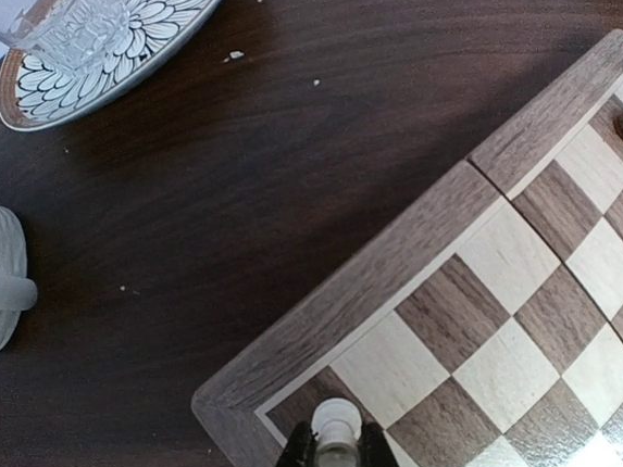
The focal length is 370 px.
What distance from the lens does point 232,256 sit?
0.535 ft

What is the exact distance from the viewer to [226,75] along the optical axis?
19.1 centimetres

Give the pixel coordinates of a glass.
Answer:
(69, 22)

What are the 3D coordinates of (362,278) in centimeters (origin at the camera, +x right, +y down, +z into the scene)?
(1.8, 1.6, 12.5)

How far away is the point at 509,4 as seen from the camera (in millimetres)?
173

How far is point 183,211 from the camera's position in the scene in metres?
0.174

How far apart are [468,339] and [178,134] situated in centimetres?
17.1

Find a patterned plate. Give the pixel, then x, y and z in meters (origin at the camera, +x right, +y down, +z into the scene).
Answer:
[172,16], at (-0.093, -0.143, 0.202)

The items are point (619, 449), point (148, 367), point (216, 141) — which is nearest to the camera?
point (619, 449)

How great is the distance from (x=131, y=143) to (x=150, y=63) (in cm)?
5.4

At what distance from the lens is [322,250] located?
156mm

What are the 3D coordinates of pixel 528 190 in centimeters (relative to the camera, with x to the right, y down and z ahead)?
(8.2, -1.7, 12.1)

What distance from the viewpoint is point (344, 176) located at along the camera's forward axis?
0.163m

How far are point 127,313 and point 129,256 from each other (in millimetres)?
29

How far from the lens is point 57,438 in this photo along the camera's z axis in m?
0.158

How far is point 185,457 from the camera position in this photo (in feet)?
0.472

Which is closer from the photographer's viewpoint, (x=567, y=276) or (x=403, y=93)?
(x=567, y=276)

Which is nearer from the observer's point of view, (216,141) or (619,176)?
(619,176)

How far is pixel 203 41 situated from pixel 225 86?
0.045 m
